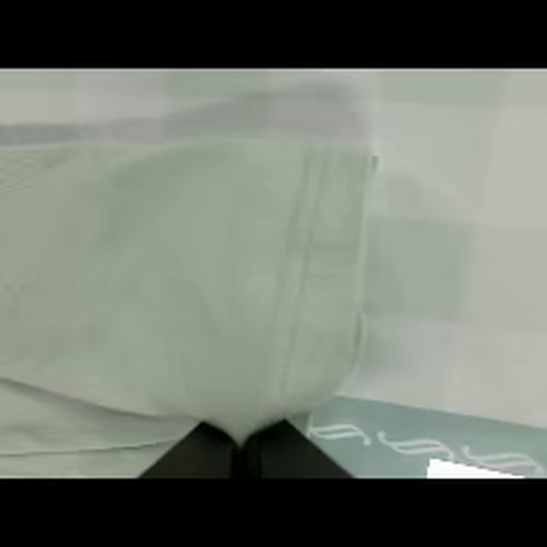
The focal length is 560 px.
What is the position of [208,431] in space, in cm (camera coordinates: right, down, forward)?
(-0.8, 3.6, 16.0)

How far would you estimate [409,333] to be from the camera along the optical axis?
0.23 meters

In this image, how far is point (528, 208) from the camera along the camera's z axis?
19.7 centimetres

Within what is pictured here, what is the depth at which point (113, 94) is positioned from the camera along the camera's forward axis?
218 mm

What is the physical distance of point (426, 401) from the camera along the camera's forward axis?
23.7cm

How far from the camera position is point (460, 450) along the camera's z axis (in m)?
0.24

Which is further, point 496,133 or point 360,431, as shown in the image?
point 360,431

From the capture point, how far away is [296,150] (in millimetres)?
208

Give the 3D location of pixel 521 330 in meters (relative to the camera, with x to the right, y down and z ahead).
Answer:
(0.109, 0.010, 0.215)

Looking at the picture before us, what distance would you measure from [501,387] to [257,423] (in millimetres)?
115

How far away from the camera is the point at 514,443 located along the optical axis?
0.768 ft

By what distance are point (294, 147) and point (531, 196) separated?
8.4 centimetres

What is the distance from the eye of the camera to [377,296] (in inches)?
8.81

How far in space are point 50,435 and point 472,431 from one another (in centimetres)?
18.7

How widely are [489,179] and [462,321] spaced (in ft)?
0.18

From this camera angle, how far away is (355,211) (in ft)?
0.69

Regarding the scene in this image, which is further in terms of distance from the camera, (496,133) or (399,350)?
(399,350)

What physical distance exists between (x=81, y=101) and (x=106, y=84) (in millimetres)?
13

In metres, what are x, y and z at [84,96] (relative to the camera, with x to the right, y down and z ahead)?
(-0.060, -0.082, 0.221)

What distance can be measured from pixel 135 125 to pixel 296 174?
67mm
